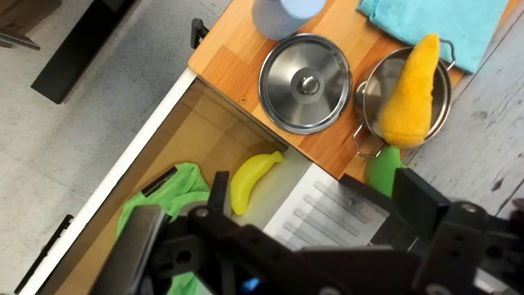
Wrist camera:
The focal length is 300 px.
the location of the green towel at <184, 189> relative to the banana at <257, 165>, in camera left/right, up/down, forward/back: 3 inches to the left, 1 inch down and 1 inch back
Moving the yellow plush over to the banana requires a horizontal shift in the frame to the left.
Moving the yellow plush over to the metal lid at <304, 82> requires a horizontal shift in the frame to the left.
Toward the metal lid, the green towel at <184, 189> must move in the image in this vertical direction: up.
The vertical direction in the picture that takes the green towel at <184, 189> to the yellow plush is up.
